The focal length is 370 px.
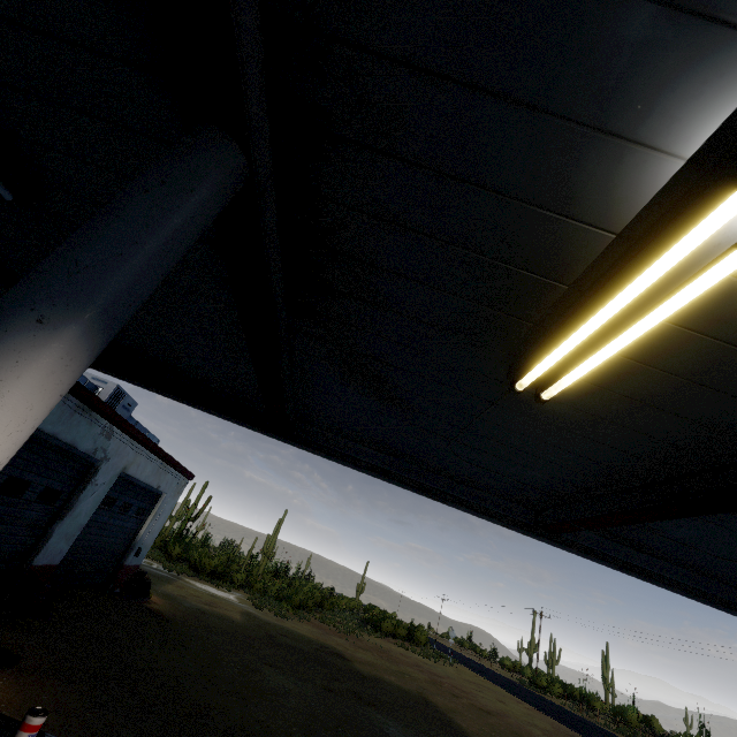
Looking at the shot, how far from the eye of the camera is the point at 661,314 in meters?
1.57

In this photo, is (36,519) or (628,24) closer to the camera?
(628,24)

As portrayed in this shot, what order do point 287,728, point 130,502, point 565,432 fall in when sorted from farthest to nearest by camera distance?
point 130,502 → point 287,728 → point 565,432

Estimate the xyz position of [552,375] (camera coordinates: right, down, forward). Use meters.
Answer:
(1.14, 0.05, 2.28)

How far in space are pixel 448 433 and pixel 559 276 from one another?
2.25m

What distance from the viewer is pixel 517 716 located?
19.3 m

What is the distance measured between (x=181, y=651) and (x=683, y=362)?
1264 cm

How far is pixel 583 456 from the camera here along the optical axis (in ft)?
10.6

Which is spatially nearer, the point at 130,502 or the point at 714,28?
the point at 714,28

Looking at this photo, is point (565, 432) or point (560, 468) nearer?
point (565, 432)

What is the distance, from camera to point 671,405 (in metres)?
2.33

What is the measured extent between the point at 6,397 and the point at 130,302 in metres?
0.43

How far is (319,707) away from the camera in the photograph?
9367 mm

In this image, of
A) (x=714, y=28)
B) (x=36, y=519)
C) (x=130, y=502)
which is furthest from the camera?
(x=130, y=502)

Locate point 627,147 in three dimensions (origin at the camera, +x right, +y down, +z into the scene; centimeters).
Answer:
(91, -78, 130)

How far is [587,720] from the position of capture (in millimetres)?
31203

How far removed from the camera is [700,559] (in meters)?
4.36

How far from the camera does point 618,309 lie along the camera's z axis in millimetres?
1610

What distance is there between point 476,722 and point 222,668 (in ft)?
37.0

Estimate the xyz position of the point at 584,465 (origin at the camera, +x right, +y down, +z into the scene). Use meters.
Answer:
(1.98, 0.89, 3.38)

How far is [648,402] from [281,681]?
12.4 m

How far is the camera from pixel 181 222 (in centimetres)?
135

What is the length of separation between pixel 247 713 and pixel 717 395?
9.63 metres
